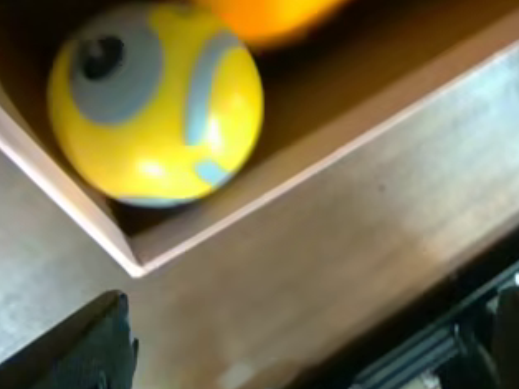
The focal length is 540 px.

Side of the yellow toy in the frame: left.
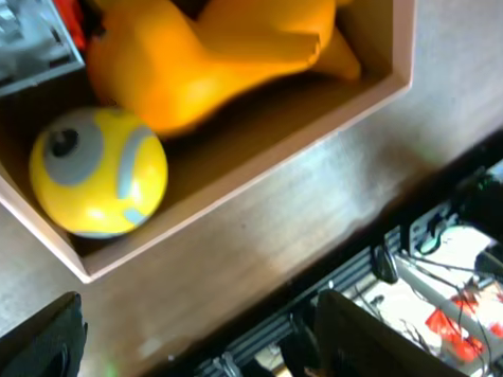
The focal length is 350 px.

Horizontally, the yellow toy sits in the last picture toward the left.
